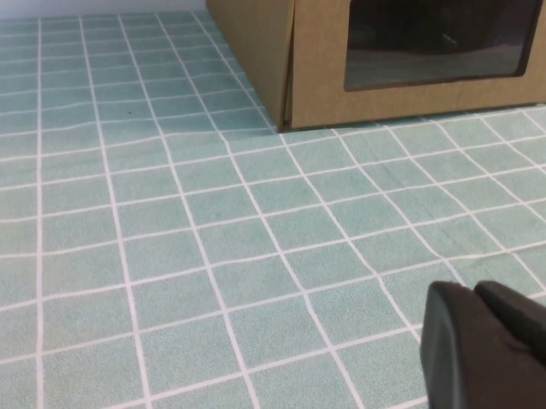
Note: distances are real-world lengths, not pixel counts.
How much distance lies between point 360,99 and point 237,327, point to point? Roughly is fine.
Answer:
About 24 cm.
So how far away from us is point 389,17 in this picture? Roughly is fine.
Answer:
About 41 cm.
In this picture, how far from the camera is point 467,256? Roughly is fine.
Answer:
About 33 cm.
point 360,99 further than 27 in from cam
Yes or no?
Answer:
No.
